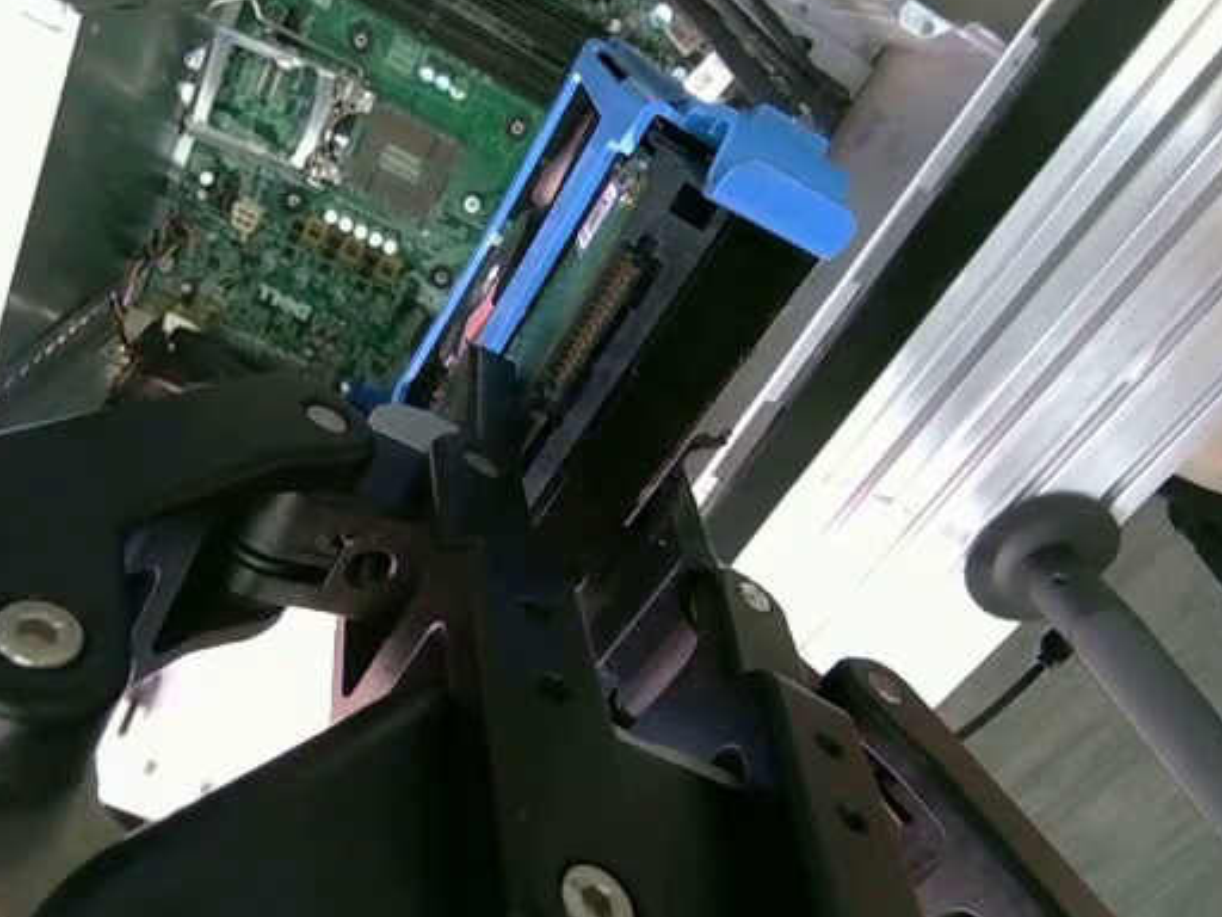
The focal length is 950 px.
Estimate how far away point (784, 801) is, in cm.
8.6
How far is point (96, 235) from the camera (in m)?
0.372
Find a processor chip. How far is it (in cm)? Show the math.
Pixel: (404, 163)
Opposite edges: (361, 142), (446, 186)
Apparent span = √((446 − 361)² + (186 − 142)²) = 96 px
Physical span ≈ 4.1 cm
Depth = focal length × physical span / apparent span = 950 × 4.1 / 96 = 40.6 cm
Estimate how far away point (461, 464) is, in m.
0.112
